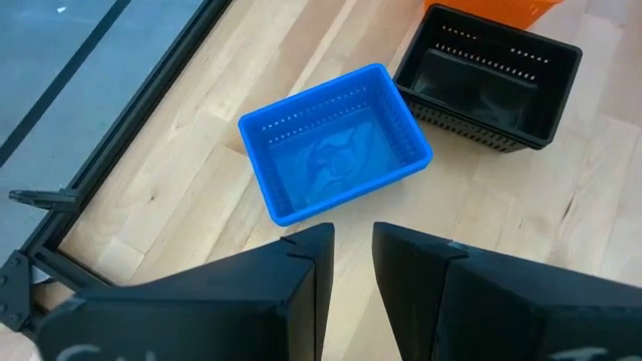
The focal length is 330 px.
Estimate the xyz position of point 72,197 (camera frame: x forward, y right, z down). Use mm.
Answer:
(353, -276, 15)

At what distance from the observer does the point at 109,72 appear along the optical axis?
1387 millimetres

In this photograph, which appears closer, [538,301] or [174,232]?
[538,301]

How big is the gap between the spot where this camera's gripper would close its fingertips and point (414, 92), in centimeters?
25.5

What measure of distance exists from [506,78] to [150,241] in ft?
1.485

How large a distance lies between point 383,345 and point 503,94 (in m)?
0.309

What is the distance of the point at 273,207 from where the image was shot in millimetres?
284

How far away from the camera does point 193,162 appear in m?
0.387

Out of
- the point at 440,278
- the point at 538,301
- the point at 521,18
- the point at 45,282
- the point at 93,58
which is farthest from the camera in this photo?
the point at 93,58

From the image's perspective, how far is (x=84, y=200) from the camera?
14.65 inches

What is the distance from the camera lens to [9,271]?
0.338 m

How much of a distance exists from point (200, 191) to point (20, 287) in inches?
7.90

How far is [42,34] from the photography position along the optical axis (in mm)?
1495

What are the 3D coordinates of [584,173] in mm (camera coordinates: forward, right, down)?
(349, 283, -10)

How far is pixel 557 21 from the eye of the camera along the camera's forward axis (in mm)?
413

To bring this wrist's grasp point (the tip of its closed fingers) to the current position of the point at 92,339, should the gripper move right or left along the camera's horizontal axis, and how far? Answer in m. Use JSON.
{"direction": "left", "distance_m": 0.036}

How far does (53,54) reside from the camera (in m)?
1.454

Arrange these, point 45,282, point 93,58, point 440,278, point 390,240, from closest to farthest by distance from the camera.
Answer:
point 440,278
point 390,240
point 45,282
point 93,58

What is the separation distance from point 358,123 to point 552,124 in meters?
0.190

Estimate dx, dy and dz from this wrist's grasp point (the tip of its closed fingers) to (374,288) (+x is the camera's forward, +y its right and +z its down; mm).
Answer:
(217, 41, 87)

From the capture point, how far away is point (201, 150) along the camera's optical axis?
0.392 m

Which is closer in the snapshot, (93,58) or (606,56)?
(606,56)

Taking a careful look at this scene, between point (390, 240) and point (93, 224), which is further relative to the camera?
point (93, 224)

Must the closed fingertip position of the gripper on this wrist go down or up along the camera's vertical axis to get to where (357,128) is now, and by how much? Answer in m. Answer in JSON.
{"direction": "up", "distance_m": 0.081}

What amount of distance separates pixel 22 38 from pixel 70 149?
2.304 ft

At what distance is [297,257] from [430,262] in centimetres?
2.8

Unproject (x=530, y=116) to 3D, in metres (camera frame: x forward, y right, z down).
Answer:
(0.357, 0.229, -0.074)
